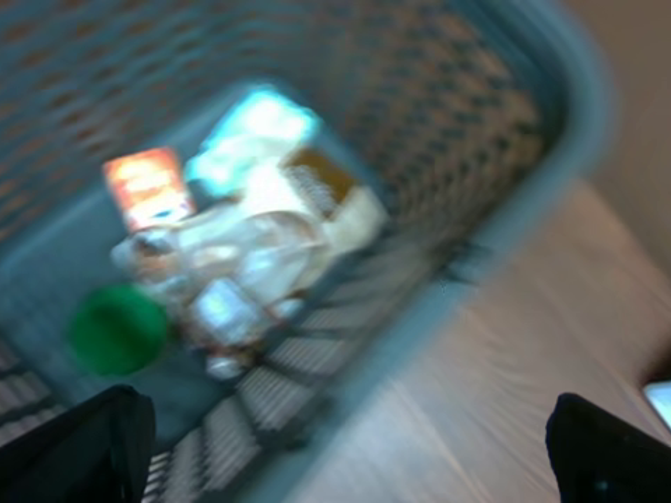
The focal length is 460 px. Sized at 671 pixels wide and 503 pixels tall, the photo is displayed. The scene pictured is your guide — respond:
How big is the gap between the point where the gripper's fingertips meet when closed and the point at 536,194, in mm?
177

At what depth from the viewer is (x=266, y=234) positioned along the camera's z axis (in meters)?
0.423

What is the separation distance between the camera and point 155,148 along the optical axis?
450mm

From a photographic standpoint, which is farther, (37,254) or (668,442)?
(668,442)

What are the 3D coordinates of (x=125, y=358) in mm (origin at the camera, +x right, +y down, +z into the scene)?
(-157, 80, 342)

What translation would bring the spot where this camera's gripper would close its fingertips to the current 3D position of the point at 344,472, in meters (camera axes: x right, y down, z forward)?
(0.008, 0.185, 0.351)

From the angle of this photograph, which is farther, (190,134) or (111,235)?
(190,134)

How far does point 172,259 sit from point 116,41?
17.4 centimetres

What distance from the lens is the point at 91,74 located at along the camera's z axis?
33.5 centimetres

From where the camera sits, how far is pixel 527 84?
27.9 centimetres

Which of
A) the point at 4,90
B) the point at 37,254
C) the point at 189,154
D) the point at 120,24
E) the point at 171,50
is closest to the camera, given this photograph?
the point at 4,90

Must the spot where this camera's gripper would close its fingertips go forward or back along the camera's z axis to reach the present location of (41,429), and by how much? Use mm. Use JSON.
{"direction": "back", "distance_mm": 22}

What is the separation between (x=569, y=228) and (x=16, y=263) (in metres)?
0.607

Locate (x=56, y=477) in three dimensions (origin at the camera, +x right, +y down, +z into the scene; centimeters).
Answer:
(-4.3, 3.5, 7.0)

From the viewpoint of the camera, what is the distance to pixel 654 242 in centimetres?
58.4

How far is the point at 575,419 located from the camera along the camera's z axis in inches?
3.32

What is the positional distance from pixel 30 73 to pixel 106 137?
100mm

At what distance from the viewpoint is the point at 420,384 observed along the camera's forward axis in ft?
1.585

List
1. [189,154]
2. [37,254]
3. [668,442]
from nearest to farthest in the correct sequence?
1. [37,254]
2. [189,154]
3. [668,442]

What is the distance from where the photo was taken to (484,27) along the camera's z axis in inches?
11.13

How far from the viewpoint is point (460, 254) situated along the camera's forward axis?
0.211m

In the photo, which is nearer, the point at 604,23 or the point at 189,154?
the point at 189,154

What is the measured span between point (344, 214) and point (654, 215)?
41.5cm

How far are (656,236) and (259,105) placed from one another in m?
0.526

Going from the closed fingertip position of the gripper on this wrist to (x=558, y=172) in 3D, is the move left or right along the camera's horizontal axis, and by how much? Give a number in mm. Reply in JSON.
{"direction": "right", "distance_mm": 115}

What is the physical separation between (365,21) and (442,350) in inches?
13.25

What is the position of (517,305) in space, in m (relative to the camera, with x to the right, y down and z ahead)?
(0.216, 0.064, 0.532)
